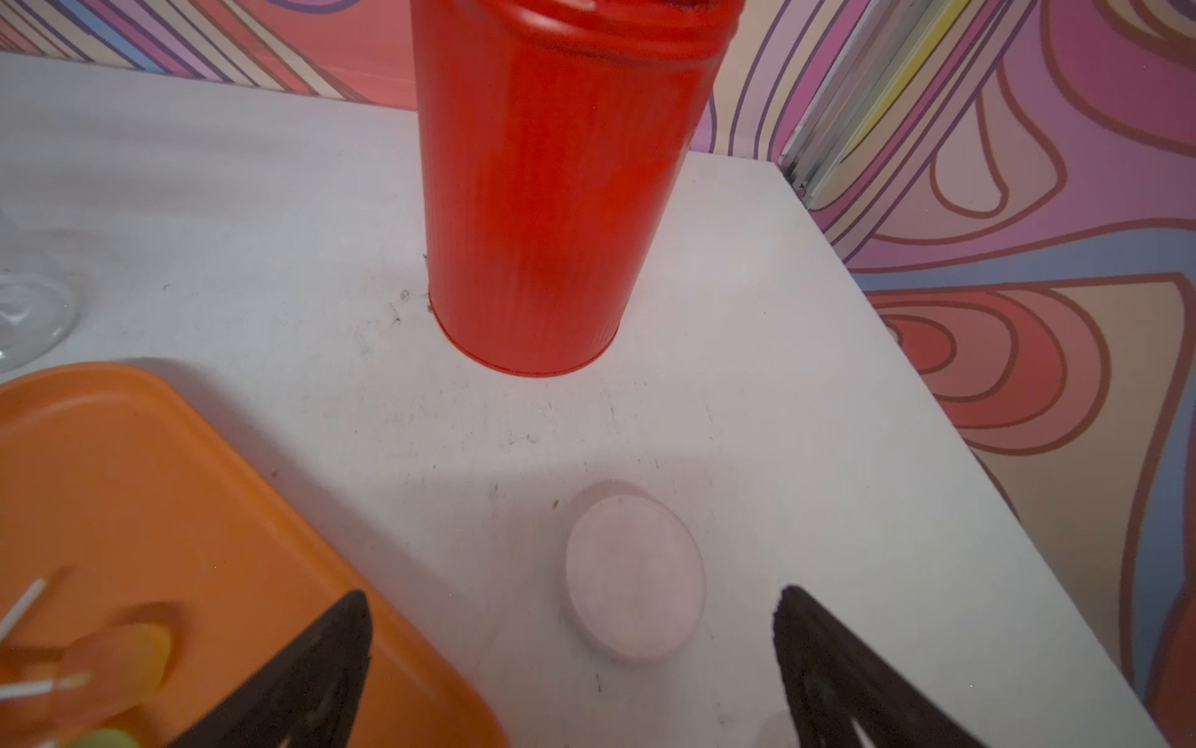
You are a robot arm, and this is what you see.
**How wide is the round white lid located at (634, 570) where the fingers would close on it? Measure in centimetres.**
Probably around 5.5cm.

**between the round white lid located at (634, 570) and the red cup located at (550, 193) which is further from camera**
The round white lid is the more distant one.

